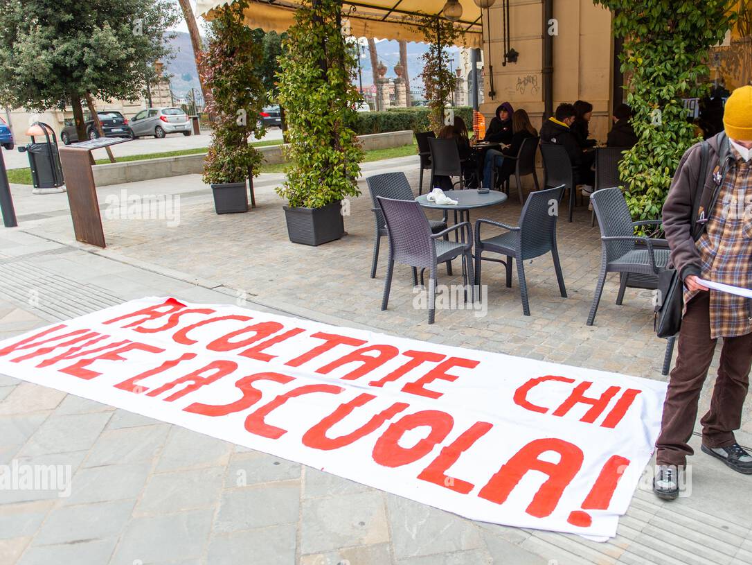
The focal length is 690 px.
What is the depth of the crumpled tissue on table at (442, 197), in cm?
611.7
